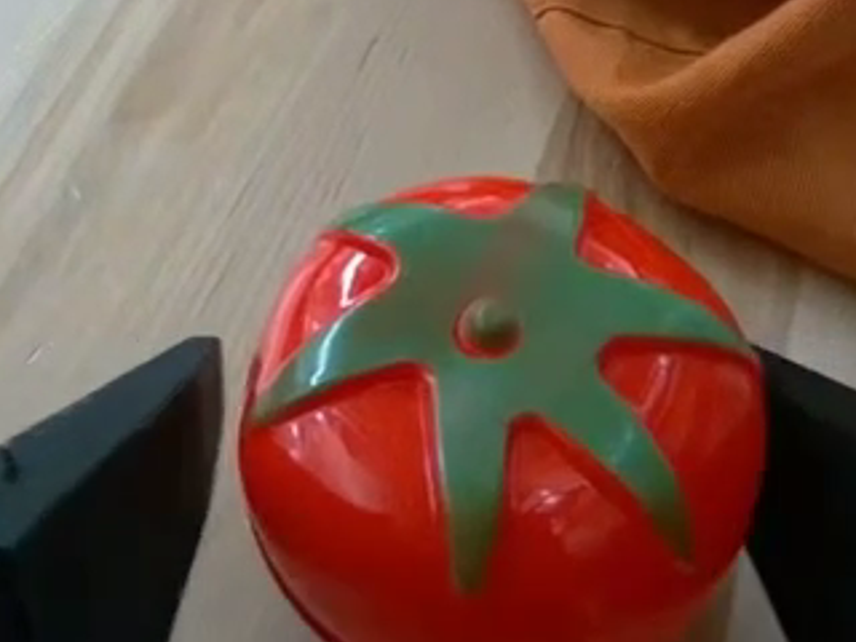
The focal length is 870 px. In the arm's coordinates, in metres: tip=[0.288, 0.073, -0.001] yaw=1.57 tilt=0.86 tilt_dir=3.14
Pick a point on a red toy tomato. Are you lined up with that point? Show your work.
Red toy tomato: at (506, 442)
Going straight down, the gripper lands at: (481, 383)
Gap right in the picture ≈ -0.001 m
Gap up in the picture ≈ -0.017 m
Picture right, in the arm's axes = (cos(yaw), sin(yaw)) = (cos(1.57), sin(1.57)) = (0.001, 1.000)
Picture up, in the arm's axes = (-sin(yaw), cos(yaw)) = (-1.000, 0.001)
Move = gap right * picture right + gap up * picture up = -0.001 * (0.001, 1.000) + (-0.017) * (-1.000, 0.001) = (0.017, -0.001) m
New position = tip + move = (0.288, 0.073) + (0.017, -0.001) = (0.305, 0.072) m
Length of the move = sqrt(0.017^2 + (-0.001)^2) = 0.017 m
Lined up (within 0.02 m)? 0.017 < 0.02, so yes
